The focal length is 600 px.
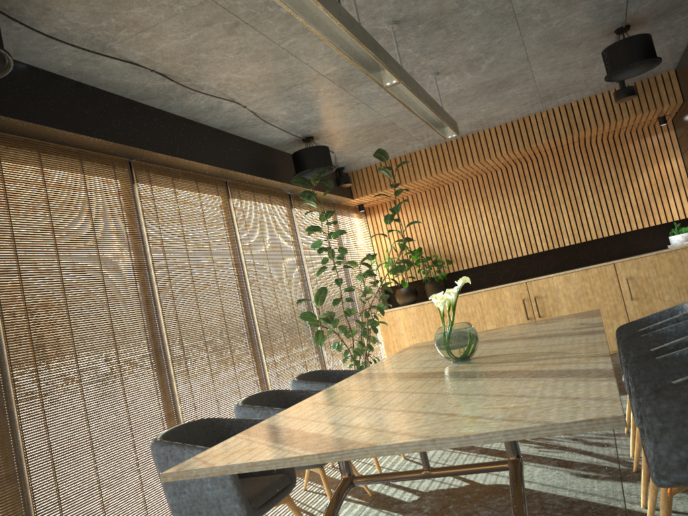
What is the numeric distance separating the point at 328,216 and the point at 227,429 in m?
3.76

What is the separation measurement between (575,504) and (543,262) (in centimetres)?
636

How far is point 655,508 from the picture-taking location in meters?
2.99

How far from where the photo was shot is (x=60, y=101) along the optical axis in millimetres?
4191

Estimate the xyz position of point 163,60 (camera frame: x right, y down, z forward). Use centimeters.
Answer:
(-132, -145, 437)

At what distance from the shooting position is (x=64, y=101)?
4229mm

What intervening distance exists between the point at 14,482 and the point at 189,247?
2548mm

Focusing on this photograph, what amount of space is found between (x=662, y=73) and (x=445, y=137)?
12.1 feet

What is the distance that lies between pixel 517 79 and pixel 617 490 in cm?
452

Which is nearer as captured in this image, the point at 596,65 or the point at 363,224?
the point at 596,65

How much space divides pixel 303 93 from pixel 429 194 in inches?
187

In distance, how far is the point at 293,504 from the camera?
145 inches

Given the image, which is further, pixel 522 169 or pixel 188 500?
pixel 522 169

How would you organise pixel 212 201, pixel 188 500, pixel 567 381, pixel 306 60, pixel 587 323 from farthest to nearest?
1. pixel 212 201
2. pixel 306 60
3. pixel 587 323
4. pixel 188 500
5. pixel 567 381

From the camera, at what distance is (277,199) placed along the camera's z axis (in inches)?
293

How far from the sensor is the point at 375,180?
360 inches

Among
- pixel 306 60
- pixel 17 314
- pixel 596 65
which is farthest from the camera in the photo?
pixel 596 65

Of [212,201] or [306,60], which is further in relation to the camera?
[212,201]

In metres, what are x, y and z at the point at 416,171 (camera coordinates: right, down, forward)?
(1.08, -1.29, 8.90)

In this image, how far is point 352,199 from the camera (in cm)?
926

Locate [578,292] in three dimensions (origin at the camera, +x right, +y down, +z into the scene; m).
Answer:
(3.37, 0.50, 8.54)

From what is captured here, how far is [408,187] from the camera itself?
30.6 ft

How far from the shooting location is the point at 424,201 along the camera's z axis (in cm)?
1001
